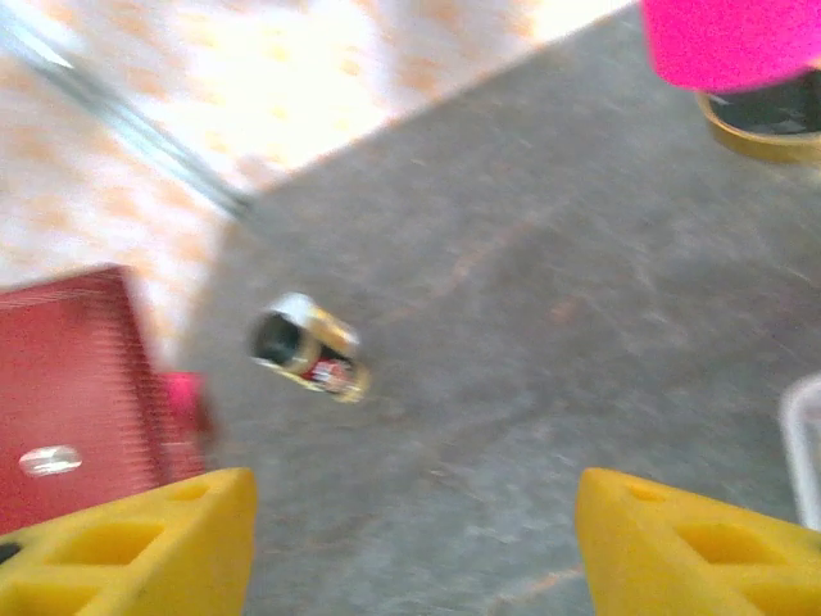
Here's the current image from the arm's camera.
Seen through the back of a slide of this image, which side holds the white tray at (802, 398), left or right?
left
If the gripper is at the image centre, which way, right or left, must it move in the image to reach the white tray at (802, 398)?
right
